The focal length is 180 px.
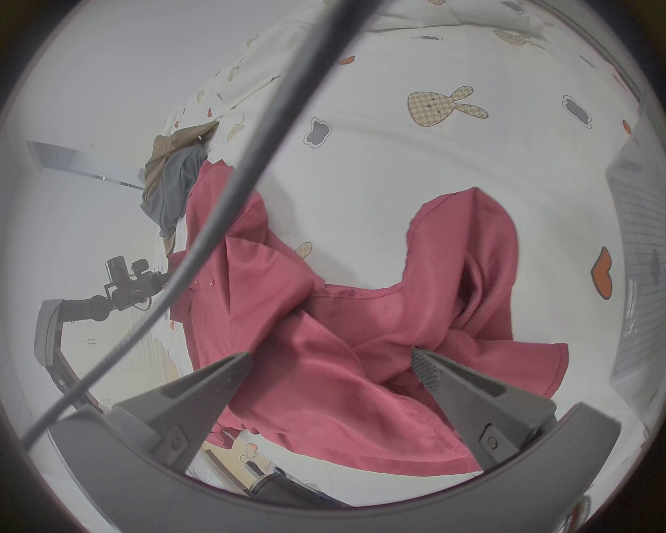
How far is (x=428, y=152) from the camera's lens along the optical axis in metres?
0.14

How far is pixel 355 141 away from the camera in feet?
0.58

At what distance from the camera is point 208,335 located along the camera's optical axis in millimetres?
284

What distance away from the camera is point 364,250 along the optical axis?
16.3cm

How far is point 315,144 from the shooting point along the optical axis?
0.21 meters

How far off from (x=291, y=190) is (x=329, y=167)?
0.192ft

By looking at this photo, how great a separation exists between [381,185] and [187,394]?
0.20m

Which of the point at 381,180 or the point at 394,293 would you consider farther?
the point at 381,180

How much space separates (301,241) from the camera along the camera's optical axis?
0.659 feet

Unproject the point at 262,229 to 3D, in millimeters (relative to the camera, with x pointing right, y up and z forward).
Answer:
(-84, 45, 208)

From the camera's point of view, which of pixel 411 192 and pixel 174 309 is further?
pixel 174 309

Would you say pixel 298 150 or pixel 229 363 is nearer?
pixel 229 363

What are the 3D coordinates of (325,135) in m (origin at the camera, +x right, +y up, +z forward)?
(-0.008, 0.169, 0.200)

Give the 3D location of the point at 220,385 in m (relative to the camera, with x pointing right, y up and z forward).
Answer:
(-0.049, -0.052, 0.063)

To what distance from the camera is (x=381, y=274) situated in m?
0.15

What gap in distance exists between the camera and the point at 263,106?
307mm

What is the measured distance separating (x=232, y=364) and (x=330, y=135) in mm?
250

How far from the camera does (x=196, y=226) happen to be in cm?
31.5

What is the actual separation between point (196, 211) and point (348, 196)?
0.30 meters

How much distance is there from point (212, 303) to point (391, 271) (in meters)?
0.31

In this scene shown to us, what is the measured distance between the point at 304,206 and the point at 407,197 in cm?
11.5

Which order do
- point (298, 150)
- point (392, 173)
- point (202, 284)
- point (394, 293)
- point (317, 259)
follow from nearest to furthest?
point (394, 293) < point (392, 173) < point (317, 259) < point (298, 150) < point (202, 284)

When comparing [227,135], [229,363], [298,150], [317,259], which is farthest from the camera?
[227,135]
